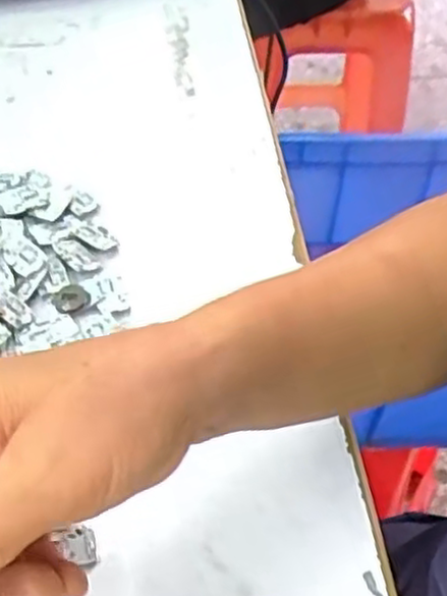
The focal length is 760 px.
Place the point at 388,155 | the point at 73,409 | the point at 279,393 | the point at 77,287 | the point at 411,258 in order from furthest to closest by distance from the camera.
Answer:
the point at 388,155 > the point at 77,287 > the point at 411,258 > the point at 279,393 > the point at 73,409

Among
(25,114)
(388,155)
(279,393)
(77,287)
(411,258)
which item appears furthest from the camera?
(388,155)

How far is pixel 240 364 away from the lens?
254 mm

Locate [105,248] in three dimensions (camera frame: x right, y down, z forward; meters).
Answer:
(-0.068, -0.028, 0.432)

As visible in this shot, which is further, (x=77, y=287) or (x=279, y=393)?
(x=77, y=287)

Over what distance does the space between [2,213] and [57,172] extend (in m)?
0.194

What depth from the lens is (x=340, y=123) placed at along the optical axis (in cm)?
188.7

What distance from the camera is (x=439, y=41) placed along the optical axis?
2.199 metres

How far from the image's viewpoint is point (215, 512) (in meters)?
0.326

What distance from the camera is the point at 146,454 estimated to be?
0.222 metres

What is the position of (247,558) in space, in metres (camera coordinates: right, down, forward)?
(0.010, 0.110, 0.312)

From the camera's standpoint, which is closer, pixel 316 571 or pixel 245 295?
pixel 245 295

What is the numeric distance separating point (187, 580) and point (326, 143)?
0.573m

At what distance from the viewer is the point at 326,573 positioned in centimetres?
31.0

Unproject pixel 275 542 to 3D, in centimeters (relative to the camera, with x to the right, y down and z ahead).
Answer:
(2.2, 10.5, 31.9)

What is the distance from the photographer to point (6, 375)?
0.225 m

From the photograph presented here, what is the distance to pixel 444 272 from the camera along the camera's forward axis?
1.008 feet

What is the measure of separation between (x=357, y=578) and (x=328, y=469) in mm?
52

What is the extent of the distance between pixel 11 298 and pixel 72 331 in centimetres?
3.8

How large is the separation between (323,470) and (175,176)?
0.371m

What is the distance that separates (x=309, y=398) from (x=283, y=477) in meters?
0.067

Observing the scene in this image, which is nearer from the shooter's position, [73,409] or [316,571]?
[73,409]

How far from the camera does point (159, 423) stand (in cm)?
22.3
